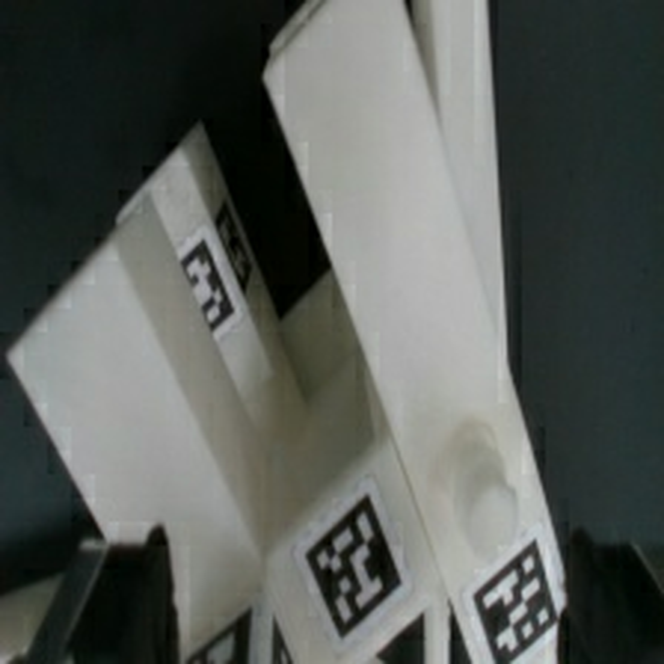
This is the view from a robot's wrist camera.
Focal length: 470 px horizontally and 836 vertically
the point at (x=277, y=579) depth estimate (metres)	0.121
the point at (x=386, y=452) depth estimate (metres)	0.116
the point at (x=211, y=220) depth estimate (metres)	0.172
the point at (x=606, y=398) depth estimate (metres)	0.240
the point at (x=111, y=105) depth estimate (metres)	0.191
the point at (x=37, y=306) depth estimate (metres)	0.205
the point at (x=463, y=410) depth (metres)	0.115
